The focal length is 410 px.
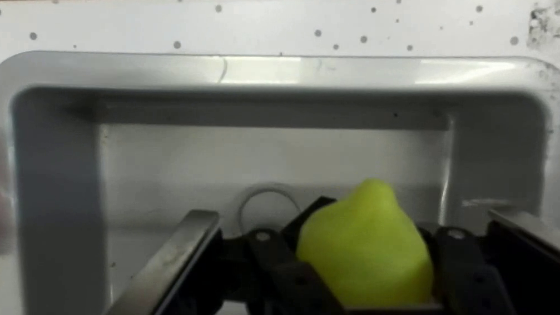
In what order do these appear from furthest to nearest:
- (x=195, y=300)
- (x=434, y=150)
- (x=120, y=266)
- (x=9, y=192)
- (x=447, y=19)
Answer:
(x=120, y=266) → (x=434, y=150) → (x=9, y=192) → (x=447, y=19) → (x=195, y=300)

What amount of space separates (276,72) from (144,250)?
0.482 ft

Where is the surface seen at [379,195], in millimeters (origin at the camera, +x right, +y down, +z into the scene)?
(32, 12, 132)

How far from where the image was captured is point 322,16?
0.164 m

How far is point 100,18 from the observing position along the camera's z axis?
17.0 centimetres

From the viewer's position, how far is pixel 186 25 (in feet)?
0.553

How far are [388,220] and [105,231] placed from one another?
0.188m

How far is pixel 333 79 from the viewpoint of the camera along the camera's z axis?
6.58 inches

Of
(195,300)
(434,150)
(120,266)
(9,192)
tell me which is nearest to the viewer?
(195,300)

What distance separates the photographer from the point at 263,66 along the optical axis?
167 millimetres

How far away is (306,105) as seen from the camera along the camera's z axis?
0.227 m

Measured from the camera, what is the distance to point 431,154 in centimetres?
22.7

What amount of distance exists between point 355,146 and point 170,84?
0.358 feet

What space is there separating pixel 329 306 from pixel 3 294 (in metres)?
0.175

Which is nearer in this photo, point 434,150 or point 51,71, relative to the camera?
point 51,71

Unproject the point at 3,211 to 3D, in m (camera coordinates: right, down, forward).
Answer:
(-0.126, 0.025, 0.181)

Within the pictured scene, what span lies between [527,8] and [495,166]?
69 mm

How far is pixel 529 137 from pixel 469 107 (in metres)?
0.042

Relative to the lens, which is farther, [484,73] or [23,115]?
[23,115]

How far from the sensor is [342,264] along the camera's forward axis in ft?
0.386

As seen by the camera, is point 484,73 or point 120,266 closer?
point 484,73

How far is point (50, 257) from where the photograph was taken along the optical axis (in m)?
0.204

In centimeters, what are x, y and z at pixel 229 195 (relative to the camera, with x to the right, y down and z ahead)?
(-3.0, 2.3, 24.0)
